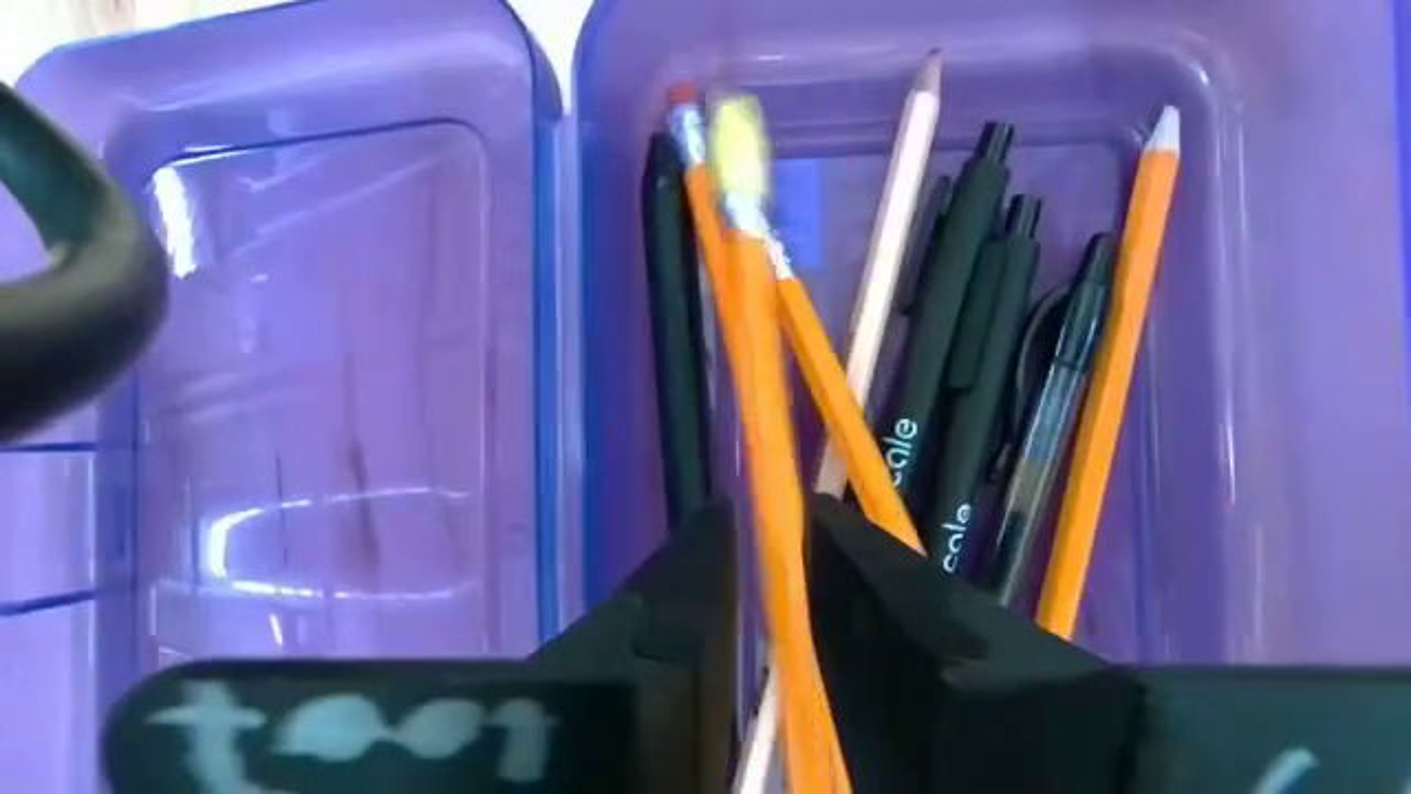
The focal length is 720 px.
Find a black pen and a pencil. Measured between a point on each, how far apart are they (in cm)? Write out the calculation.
Black pen: pixel (997, 296), depth: about 14.3 cm
Pencil: pixel (1149, 208), depth: about 14.0 cm
Gap in the image plane: about 3.4 cm
Depth gap = 14.3 - 14.0 = 0.3 cm
Distance = sqrt(gap in the image plane^2 + depth gap^2) = sqrt(3.4^2 + 0.3^2) = 3.4 cm
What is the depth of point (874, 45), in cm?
14.1
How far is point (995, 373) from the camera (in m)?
0.142
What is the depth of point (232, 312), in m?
0.172
